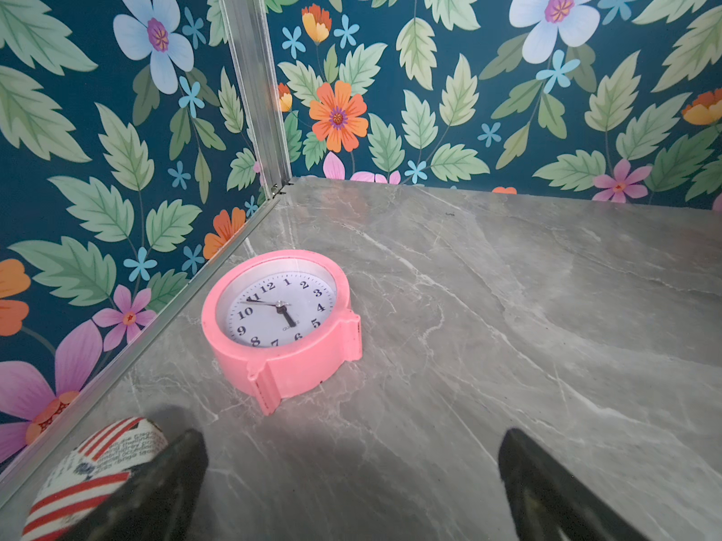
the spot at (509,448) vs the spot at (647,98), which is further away the spot at (647,98)
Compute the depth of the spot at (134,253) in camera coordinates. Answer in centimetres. about 29.0 cm
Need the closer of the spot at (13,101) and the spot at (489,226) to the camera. the spot at (13,101)
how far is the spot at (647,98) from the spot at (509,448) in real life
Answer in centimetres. about 42.1 cm
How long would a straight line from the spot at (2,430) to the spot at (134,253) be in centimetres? about 15.0 cm
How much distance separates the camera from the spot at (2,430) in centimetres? about 20.7 cm
